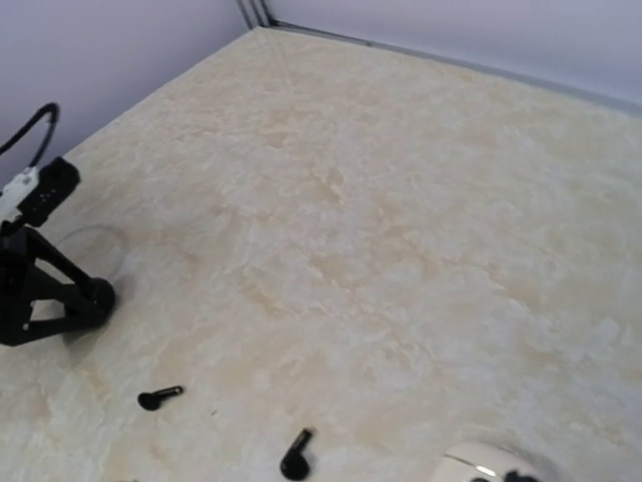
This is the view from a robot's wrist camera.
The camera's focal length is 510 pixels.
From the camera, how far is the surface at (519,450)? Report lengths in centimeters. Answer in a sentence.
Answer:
Measured from the camera, the surface at (519,450) is 24.7 centimeters away.
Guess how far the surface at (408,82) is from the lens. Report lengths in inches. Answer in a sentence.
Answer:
In camera coordinates, the surface at (408,82) has a depth of 21.0 inches.
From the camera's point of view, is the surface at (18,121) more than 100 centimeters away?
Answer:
No
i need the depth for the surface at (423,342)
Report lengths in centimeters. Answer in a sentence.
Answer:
The depth of the surface at (423,342) is 31.2 centimeters.
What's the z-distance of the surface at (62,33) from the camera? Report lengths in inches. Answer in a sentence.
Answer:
The camera is separated from the surface at (62,33) by 27.1 inches.
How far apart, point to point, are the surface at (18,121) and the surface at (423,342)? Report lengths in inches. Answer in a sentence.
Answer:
The 3D distance between the surface at (18,121) and the surface at (423,342) comes to 27.3 inches.
